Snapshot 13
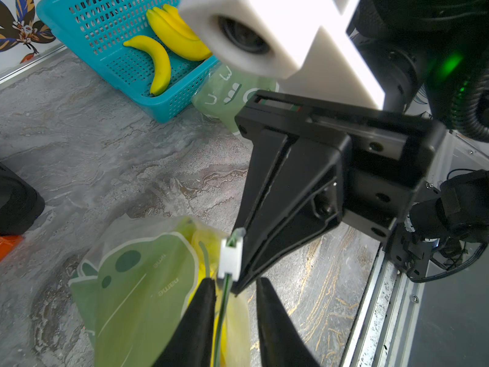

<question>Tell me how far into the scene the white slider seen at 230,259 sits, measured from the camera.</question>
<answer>Roughly 95 millimeters</answer>
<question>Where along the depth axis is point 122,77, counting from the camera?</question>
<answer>Roughly 394 millimeters</answer>
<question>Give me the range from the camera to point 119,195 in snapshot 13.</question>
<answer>Roughly 326 millimeters</answer>
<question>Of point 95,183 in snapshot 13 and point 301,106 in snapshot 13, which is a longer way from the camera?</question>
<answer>Point 95,183 in snapshot 13</answer>
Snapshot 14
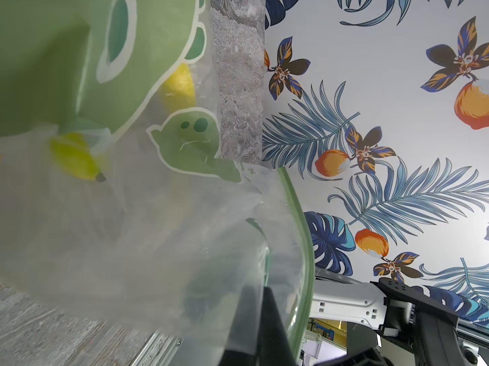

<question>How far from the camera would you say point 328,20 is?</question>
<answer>Roughly 463 millimeters</answer>
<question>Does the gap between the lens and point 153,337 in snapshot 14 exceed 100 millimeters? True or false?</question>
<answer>True</answer>
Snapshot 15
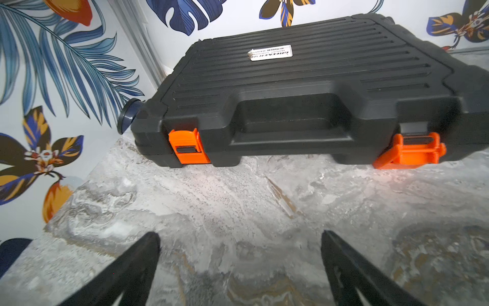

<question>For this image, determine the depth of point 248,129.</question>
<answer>Roughly 208 millimeters</answer>
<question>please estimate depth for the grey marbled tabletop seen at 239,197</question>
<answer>Roughly 194 millimeters</answer>
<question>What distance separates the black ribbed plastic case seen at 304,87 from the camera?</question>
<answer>Roughly 186 millimeters</answer>
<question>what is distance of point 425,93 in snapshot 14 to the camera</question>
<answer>Roughly 436 millimeters</answer>
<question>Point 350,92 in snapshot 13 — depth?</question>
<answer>Roughly 105 millimeters</answer>
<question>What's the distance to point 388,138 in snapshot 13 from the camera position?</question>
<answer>Roughly 102 millimeters</answer>
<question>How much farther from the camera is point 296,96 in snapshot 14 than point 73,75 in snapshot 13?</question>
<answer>188 millimeters</answer>
